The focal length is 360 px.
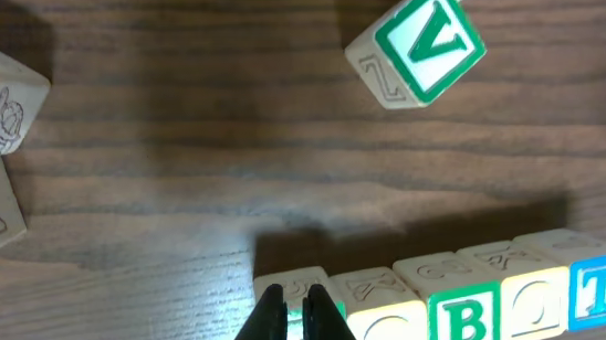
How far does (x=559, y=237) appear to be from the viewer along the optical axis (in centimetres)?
16.4

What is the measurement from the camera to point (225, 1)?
13.0cm

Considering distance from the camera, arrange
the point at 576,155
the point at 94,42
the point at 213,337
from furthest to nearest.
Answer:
the point at 576,155 > the point at 213,337 > the point at 94,42

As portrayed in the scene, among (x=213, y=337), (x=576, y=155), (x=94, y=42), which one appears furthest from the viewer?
(x=576, y=155)

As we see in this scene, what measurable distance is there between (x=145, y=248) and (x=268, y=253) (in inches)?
1.89

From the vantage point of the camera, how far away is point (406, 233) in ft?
0.52

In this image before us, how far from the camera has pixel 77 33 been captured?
122 mm

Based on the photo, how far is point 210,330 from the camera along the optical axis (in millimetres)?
147

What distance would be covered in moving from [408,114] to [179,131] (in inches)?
3.61

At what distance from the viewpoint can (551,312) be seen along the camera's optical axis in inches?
5.62

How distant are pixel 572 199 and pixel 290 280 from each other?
0.14 meters

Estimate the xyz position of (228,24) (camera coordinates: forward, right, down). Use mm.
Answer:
(131, -27, -53)

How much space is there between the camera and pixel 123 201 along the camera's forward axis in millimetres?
132

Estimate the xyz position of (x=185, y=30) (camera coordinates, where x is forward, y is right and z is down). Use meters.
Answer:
(0.129, -0.042, -0.050)

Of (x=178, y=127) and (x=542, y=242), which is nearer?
(x=178, y=127)

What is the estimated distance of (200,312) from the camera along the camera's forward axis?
0.475ft

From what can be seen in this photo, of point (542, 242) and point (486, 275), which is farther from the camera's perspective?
point (542, 242)

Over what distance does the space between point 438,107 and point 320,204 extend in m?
0.06

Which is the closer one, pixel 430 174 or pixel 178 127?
pixel 178 127

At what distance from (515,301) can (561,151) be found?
0.250 ft

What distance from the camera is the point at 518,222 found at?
169mm

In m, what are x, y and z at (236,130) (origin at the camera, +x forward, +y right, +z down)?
(0.137, -0.026, -0.015)

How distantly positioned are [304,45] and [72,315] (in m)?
0.14
